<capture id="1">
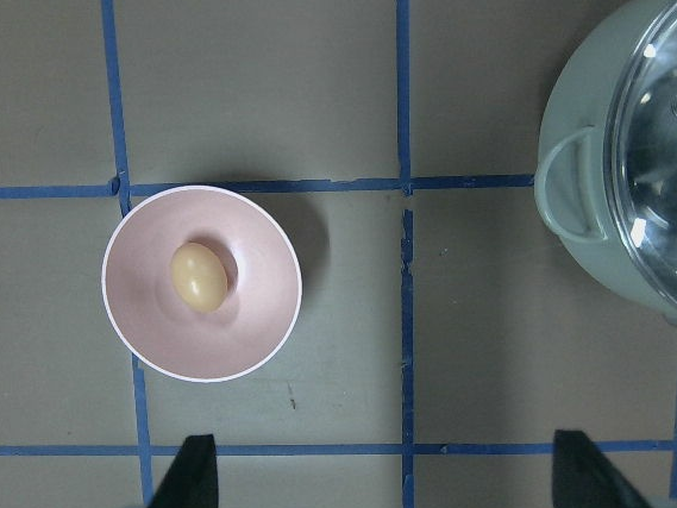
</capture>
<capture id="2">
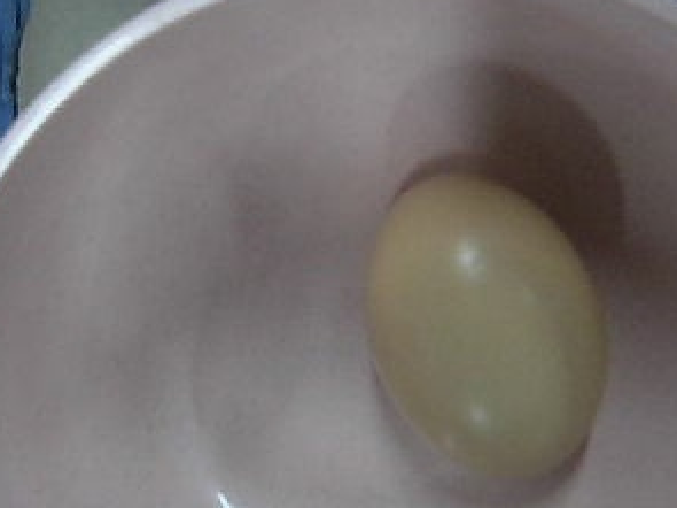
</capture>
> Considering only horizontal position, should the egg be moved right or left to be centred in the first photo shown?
right
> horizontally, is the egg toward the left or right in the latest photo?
right
